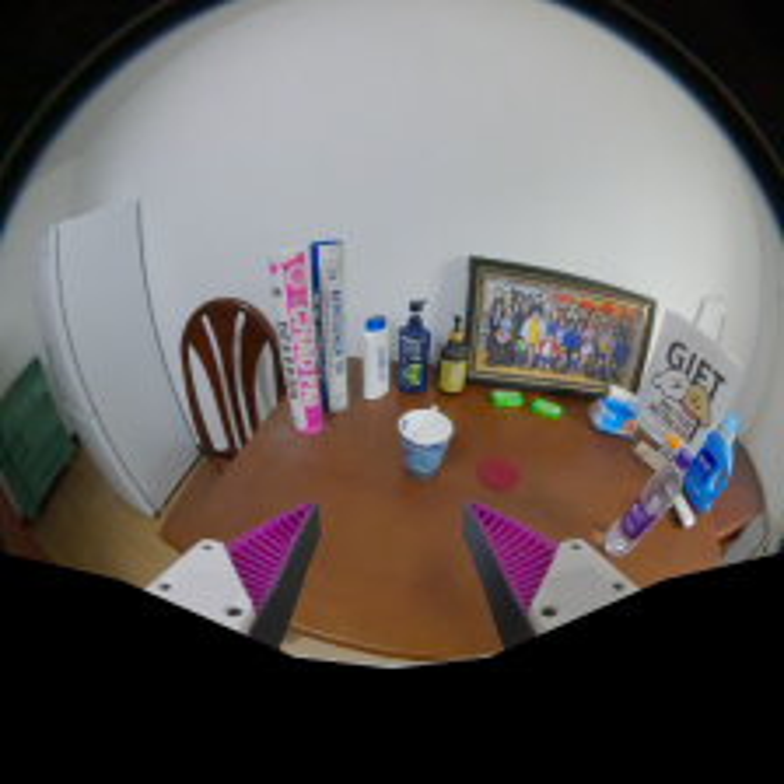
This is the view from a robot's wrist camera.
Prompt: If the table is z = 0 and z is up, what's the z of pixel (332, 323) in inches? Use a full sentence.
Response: Measured up from the table, pixel (332, 323) is at 8.8in.

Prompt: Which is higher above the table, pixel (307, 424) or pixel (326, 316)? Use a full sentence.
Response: Of pixel (307, 424) and pixel (326, 316), pixel (326, 316) is higher.

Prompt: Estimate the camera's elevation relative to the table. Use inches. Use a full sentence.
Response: The camera is 17.5in above the table.

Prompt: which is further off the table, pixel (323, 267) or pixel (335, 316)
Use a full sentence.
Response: The one that's higher is pixel (323, 267).

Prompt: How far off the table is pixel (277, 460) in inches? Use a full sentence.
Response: Pixel (277, 460) is 0.0in above the table.

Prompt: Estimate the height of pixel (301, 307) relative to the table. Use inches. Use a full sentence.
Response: Measured up from the table, pixel (301, 307) is at 11.0in.

